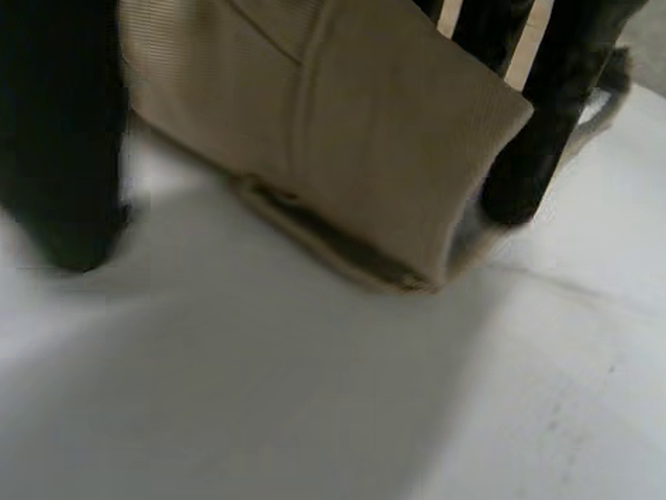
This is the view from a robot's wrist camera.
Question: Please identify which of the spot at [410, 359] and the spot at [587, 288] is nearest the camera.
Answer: spot at [410, 359]

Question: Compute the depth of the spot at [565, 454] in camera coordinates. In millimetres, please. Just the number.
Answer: 123

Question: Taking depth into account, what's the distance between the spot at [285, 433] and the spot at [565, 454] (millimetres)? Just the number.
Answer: 64

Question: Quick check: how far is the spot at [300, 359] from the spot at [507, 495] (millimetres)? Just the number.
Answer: 49

